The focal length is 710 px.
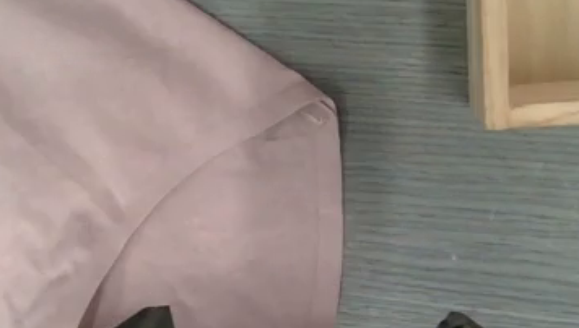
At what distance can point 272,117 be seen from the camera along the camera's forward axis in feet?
0.798

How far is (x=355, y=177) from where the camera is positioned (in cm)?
24.3

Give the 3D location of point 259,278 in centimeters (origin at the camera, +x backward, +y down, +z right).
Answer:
(-25.5, 4.2, -1.1)

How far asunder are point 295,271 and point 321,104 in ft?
0.199

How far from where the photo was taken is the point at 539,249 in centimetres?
23.7

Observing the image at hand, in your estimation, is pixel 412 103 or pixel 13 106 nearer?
pixel 412 103

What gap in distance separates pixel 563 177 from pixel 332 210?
0.256ft

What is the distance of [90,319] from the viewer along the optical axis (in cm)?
26.9

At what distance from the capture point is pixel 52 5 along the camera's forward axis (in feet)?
0.815

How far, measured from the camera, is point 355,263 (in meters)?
0.248

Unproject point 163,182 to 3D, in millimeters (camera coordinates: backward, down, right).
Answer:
(-254, 7, -45)

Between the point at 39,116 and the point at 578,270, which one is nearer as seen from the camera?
the point at 578,270

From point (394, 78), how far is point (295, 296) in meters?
0.085

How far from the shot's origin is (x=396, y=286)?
24.7 centimetres

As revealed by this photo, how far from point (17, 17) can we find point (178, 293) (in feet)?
0.367

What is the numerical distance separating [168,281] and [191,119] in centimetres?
6.2

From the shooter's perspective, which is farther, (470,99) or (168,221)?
(168,221)

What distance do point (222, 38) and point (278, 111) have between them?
0.100 ft

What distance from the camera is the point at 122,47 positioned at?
0.247m

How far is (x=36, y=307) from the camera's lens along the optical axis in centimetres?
27.2

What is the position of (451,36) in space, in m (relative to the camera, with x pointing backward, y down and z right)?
(-0.229, -0.040, 0.052)
